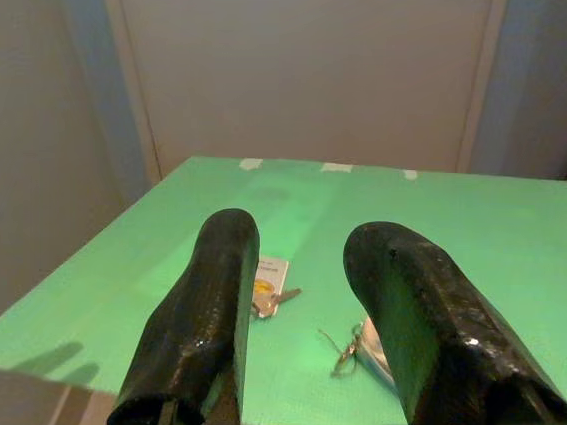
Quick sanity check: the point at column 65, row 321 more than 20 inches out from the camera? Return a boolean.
False
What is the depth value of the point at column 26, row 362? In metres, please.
The camera is 0.330 metres from the point at column 26, row 362.
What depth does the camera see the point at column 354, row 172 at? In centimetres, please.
Approximately 68.3 centimetres.
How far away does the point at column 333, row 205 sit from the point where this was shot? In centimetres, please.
That's 58.3 centimetres.
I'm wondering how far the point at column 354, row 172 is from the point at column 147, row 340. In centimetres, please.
That's roughly 64.2 centimetres.
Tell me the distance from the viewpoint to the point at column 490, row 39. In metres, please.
Its depth is about 0.877 metres.
